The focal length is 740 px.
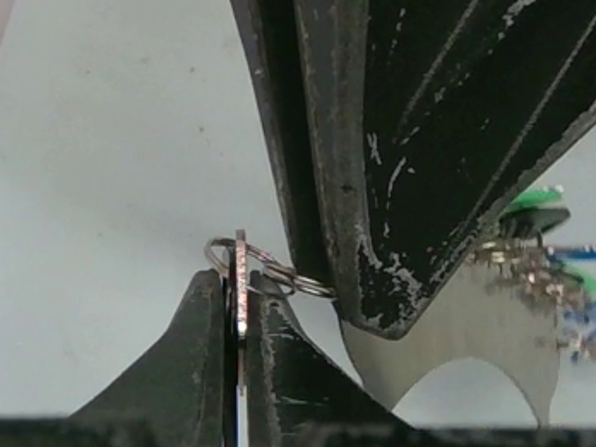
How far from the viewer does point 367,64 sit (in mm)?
99

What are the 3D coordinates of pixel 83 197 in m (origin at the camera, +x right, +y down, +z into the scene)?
(-0.171, -0.020, 0.573)

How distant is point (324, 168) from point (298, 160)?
0.040 feet

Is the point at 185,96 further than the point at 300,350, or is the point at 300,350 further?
the point at 185,96

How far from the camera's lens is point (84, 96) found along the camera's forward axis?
1.928 ft

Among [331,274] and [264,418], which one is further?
[331,274]

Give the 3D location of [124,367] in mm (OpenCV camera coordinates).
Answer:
(-126, 104, 529)

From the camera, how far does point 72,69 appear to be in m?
0.598

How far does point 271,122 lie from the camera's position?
0.122m

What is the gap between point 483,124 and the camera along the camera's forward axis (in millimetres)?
111

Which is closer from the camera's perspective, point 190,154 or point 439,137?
point 439,137

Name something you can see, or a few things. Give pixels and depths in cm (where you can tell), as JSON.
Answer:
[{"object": "thin silver key", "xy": [240, 269], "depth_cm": 13.4}, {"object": "small silver split ring", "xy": [288, 280]}]

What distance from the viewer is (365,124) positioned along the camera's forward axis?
10.3cm

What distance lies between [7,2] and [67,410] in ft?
1.229

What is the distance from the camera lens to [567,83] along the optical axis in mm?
112

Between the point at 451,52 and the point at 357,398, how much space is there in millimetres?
50

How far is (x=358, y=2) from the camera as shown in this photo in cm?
9.1

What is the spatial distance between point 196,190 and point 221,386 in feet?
1.405
